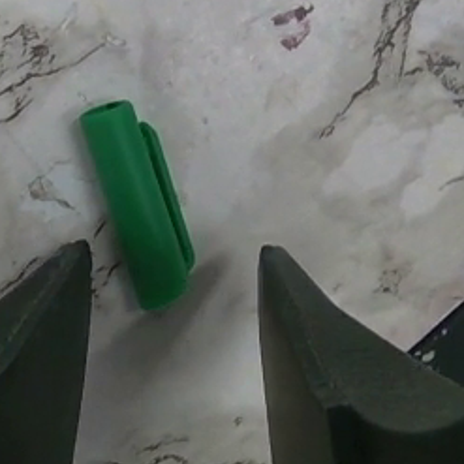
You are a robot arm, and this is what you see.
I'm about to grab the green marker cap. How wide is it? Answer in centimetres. 1.4
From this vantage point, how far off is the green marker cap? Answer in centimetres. 14.4
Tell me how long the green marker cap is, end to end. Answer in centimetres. 4.2
